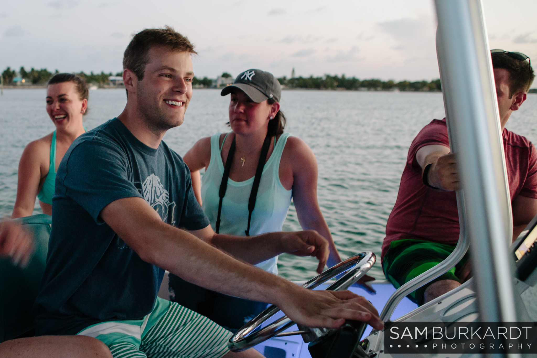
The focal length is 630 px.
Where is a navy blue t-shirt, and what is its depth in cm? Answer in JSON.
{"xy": [93, 244], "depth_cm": 155.5}
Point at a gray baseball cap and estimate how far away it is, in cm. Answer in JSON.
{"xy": [256, 85], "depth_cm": 233.4}
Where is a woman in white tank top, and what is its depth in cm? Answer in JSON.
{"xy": [240, 181], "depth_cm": 239.6}
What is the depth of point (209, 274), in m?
1.367
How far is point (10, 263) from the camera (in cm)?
167.6
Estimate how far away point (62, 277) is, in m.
1.557
